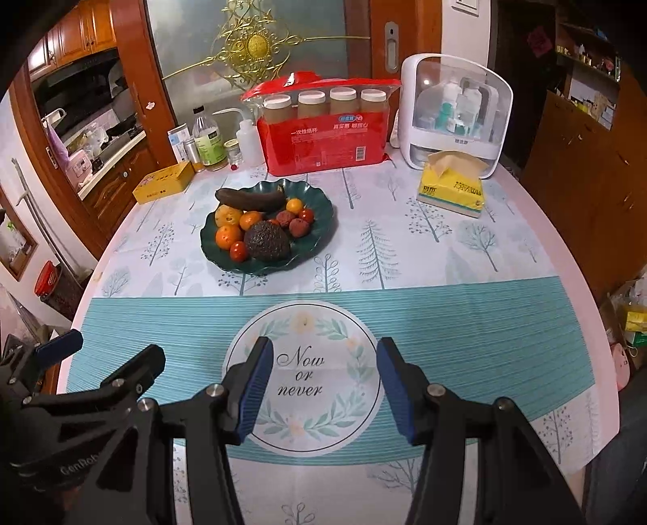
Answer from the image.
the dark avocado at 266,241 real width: 2.5 inches
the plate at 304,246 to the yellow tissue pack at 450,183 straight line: 11.8 inches
